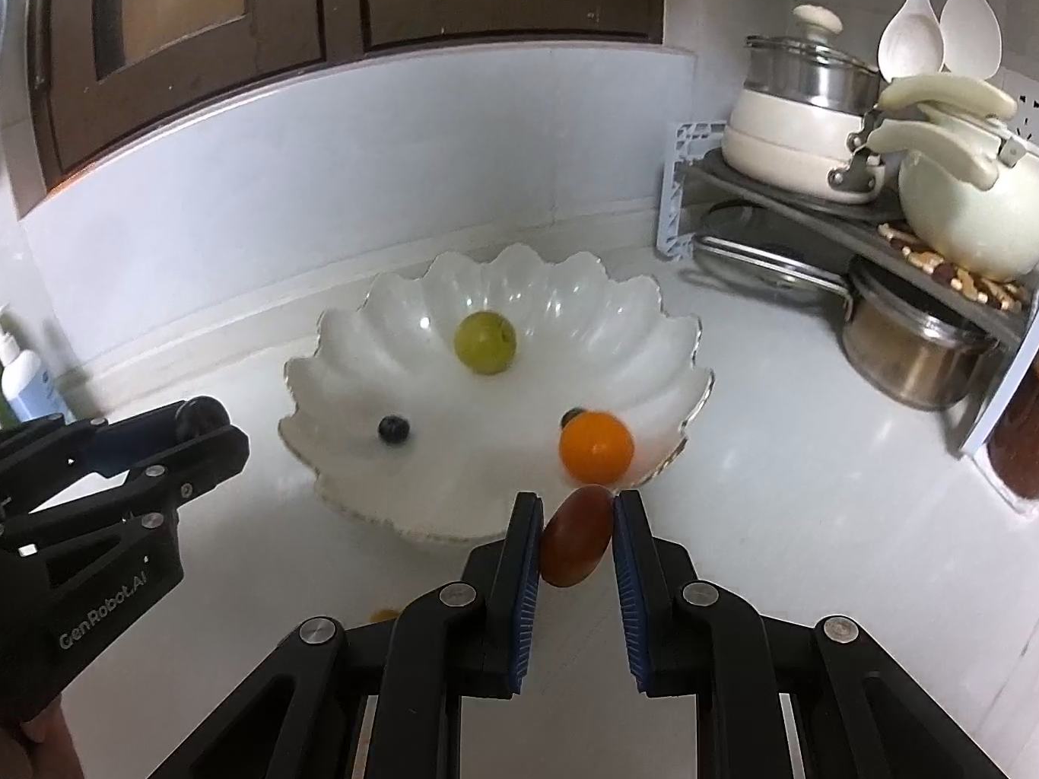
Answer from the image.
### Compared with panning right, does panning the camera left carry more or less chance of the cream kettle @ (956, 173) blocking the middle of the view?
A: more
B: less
B: less

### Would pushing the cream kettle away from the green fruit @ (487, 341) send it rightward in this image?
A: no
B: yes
B: yes

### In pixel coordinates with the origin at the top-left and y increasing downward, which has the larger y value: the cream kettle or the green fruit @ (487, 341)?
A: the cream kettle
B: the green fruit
B: the green fruit

